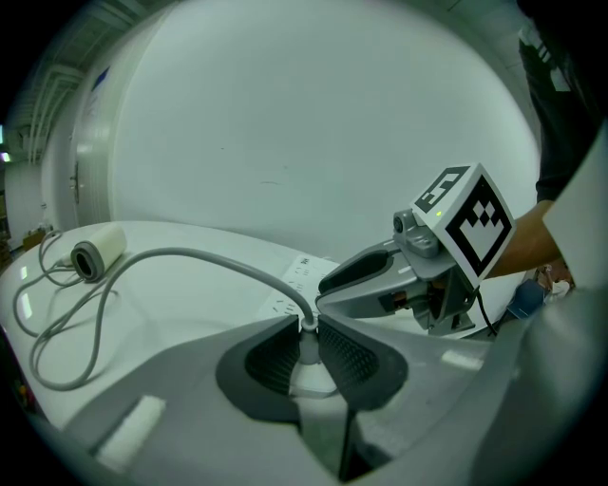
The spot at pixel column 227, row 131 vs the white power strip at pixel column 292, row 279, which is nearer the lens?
The white power strip at pixel column 292, row 279
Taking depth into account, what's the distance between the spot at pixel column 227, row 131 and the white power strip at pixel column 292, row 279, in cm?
44.3 centimetres
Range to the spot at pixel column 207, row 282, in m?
0.197 metres
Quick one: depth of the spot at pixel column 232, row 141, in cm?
33.2 centimetres
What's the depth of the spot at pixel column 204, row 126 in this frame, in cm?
30.6 centimetres
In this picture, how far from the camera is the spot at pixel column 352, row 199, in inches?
15.8 inches
